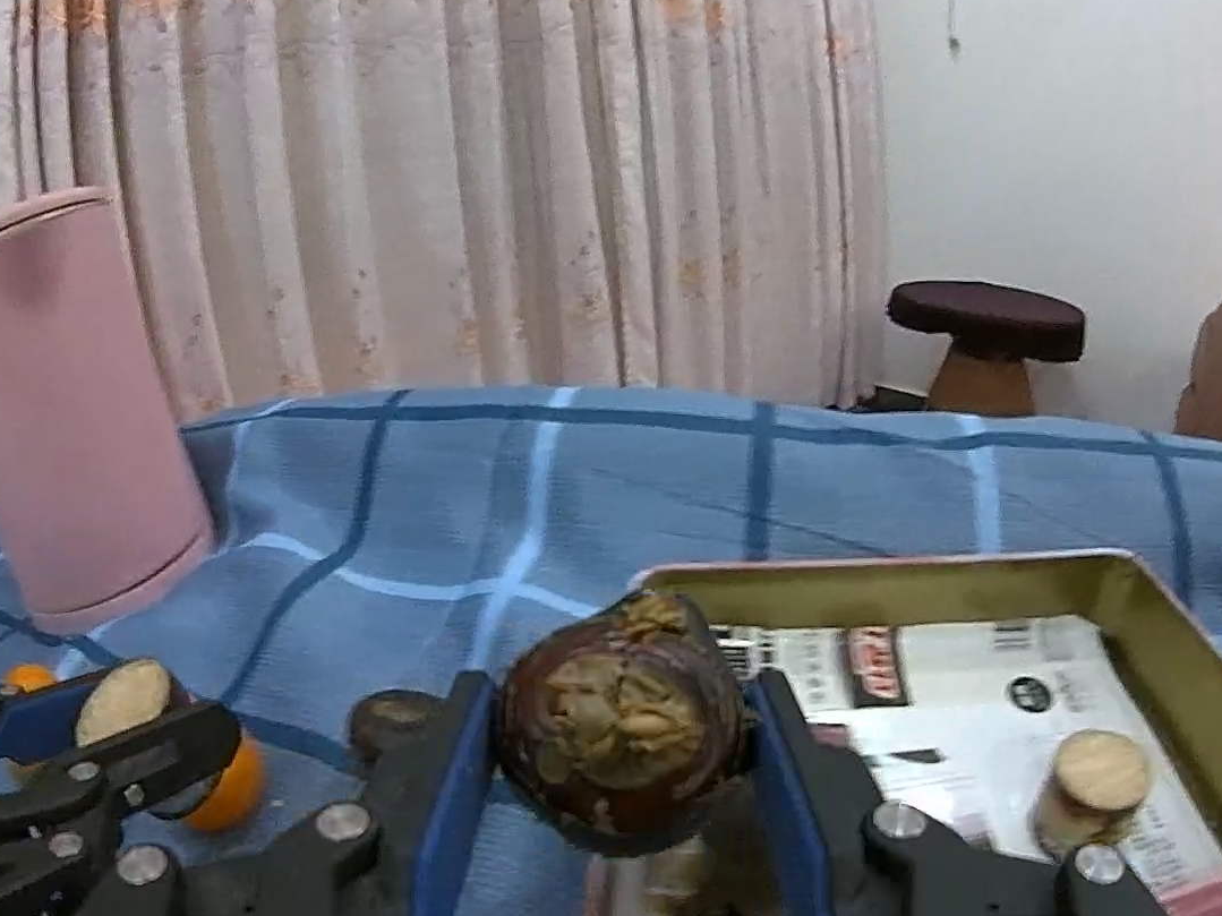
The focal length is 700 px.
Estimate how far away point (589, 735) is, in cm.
9.9
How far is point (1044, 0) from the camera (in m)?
1.453
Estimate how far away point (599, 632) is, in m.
0.114
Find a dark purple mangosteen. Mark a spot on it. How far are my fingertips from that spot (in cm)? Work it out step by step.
Where the fingertips would meet: at (620, 707), depth ≈ 12.9 cm
Dark purple mangosteen: at (621, 738), depth ≈ 9.8 cm
Forward = object depth − fingertip depth = 9.8 − 12.9 = -3.1 cm
Right of the fingertips ≈ 0.0 cm
Down from the fingertips ≈ -0.4 cm
Straight-line distance = √(forward² + right² + down²) = √((-3.1)² + 0.0² + (-0.4)²) = 3.1 cm
